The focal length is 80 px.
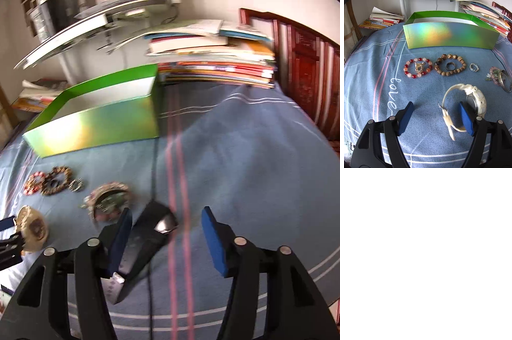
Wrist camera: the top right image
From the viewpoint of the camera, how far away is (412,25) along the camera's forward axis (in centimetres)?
13.7

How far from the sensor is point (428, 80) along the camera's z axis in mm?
148

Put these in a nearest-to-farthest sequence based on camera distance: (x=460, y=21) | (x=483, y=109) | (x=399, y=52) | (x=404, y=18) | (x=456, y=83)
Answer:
(x=483, y=109), (x=456, y=83), (x=399, y=52), (x=460, y=21), (x=404, y=18)

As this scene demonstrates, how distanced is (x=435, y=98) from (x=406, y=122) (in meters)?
0.06

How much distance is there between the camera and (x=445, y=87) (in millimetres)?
138

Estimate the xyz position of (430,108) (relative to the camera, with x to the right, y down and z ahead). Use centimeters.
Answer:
(0.4, 3.8, 12.3)

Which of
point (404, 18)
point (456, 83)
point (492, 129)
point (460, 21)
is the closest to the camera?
point (492, 129)

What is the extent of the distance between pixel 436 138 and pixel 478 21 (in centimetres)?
41.3

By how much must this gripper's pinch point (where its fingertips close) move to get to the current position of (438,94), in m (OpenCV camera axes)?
(0.005, -0.013, 0.002)

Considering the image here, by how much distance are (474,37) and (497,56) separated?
11.0cm

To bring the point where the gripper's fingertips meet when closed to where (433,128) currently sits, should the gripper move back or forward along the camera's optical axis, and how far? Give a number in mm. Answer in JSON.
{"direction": "back", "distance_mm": 25}

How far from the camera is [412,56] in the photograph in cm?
18.6

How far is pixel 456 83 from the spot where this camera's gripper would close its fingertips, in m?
0.05

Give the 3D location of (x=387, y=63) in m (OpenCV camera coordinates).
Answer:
(-0.105, -0.052, 0.183)

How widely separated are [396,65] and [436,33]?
0.397 ft

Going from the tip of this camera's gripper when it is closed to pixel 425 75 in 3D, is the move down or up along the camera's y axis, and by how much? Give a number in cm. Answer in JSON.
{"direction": "up", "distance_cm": 4.8}

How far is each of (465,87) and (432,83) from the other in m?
0.06

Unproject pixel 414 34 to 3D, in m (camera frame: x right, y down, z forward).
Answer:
(-0.035, -0.114, 0.160)

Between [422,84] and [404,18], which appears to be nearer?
[422,84]

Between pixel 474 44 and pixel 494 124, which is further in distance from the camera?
pixel 474 44

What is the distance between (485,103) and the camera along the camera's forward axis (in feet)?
0.27

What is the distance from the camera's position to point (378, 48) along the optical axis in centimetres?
22.8

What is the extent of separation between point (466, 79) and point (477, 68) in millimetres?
43

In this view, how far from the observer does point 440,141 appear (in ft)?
0.31

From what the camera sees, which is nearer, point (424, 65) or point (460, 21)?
point (424, 65)

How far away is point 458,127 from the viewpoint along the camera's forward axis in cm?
10.2

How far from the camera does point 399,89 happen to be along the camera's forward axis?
0.469 ft
